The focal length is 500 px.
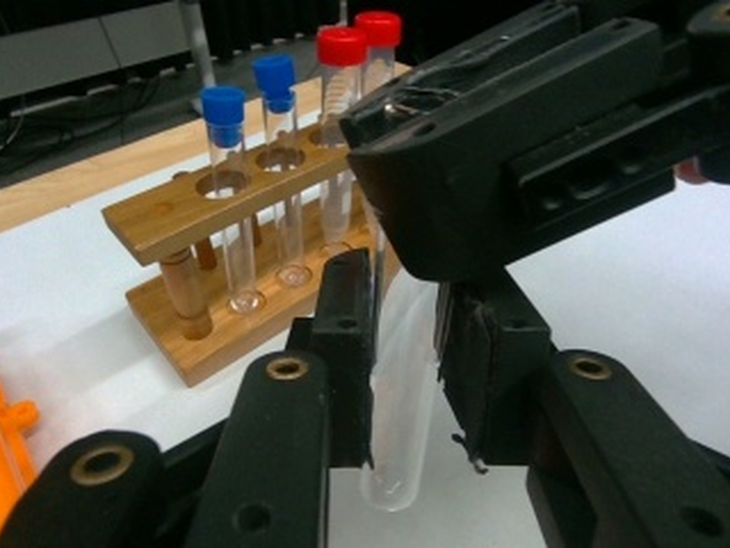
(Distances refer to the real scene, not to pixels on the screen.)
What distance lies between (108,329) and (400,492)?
21.2cm

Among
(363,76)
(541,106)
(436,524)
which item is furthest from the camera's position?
(363,76)

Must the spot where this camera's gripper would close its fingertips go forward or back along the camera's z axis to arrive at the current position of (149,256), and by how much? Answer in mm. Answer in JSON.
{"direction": "forward", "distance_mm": 68}

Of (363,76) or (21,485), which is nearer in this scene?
(21,485)

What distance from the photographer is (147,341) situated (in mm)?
256

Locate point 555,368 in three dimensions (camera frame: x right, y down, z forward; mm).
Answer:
(27, 14, 71)

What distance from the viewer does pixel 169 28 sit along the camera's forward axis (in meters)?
1.60

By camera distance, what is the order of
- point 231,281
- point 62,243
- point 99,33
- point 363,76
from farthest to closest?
point 99,33 > point 62,243 > point 231,281 > point 363,76

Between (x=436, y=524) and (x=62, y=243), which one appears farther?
(x=62, y=243)

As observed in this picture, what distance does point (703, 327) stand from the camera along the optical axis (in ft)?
0.85

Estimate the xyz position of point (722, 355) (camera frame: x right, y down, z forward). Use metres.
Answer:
(0.179, 0.041, 0.247)

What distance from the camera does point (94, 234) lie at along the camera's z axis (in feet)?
1.05

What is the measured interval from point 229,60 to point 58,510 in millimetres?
2430

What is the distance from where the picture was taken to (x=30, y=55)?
4.533ft

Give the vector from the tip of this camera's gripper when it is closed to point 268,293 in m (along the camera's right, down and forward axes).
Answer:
(-0.060, 0.002, 0.147)

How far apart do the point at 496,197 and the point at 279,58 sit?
0.567 feet

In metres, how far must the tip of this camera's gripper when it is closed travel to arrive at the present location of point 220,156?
0.12

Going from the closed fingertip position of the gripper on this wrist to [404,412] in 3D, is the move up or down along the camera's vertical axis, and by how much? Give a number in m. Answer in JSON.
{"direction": "down", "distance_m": 0.018}

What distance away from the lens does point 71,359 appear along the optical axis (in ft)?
0.81

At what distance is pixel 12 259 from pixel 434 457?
27.9 centimetres

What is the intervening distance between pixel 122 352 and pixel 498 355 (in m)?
0.23

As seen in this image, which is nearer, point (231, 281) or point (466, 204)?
point (466, 204)

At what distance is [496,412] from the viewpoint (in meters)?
0.08

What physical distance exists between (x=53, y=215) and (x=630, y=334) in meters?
0.37

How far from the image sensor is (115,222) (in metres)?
0.19

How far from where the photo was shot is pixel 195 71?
83.75 inches

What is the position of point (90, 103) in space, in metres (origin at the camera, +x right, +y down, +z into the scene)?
(-1.067, -0.660, 1.908)
